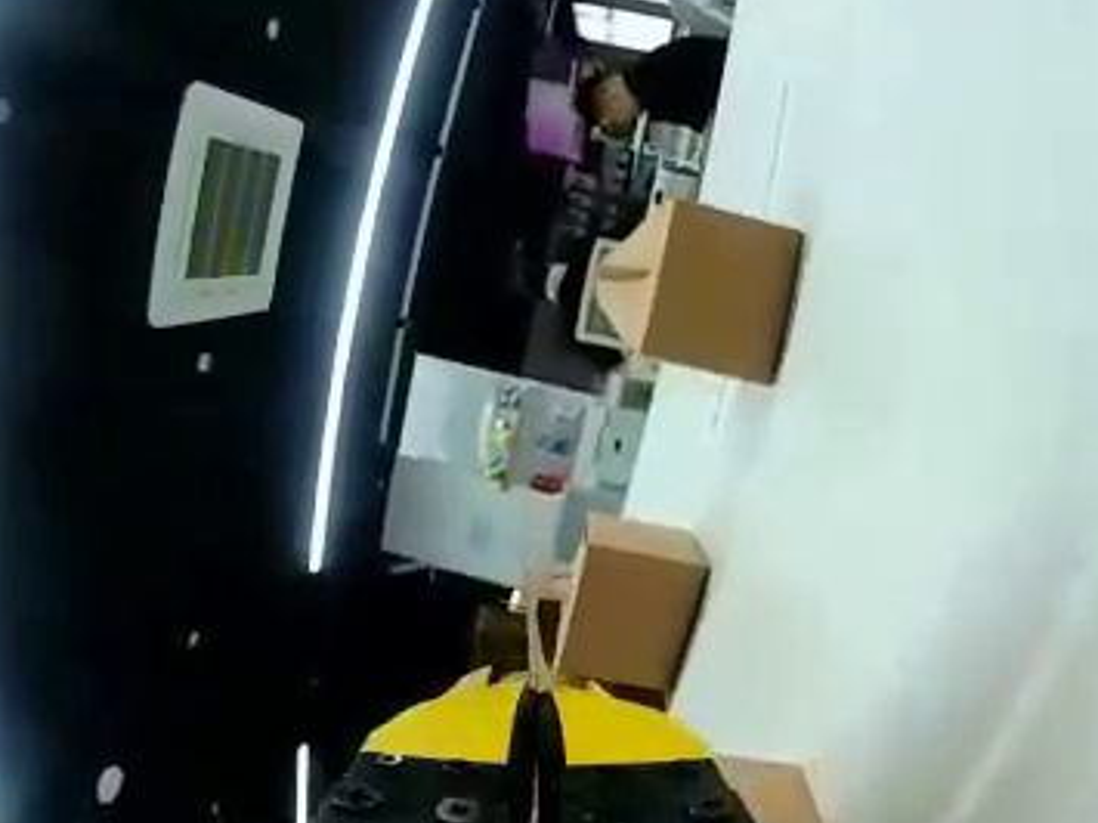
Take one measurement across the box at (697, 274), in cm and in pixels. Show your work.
Real size ≈ 9.3 cm
Edge pixels: (678, 361), (712, 207)
Size in pixels = √((712 − 678)² + (361 − 207)²) = 158 px
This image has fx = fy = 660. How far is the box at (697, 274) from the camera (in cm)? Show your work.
Depth = focal length × real size / size in pixels = 660 × 9.3 / 158 = 38.8 cm
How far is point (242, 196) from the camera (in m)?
2.49
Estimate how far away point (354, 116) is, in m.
3.39
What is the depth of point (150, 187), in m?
2.01
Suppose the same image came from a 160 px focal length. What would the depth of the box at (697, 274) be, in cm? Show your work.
Depth = focal length × real size / size in pixels = 160 × 9.3 / 158 = 9.4 cm
